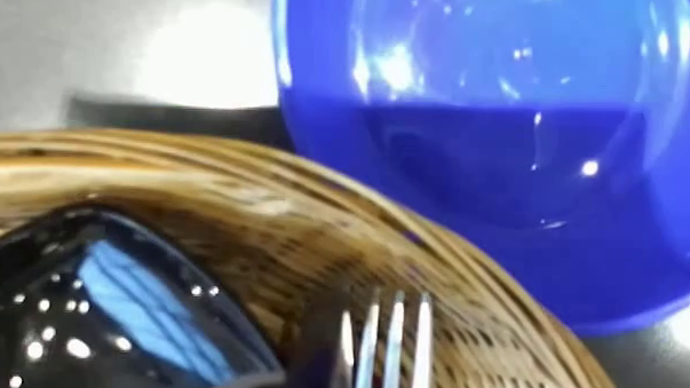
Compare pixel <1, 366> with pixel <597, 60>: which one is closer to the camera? pixel <1, 366>
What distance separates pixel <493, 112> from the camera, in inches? 9.3 inches
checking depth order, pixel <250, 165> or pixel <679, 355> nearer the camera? pixel <250, 165>
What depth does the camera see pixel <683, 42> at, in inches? 9.3 inches
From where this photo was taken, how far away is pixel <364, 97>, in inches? 9.2 inches
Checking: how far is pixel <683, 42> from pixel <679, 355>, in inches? 3.7 inches
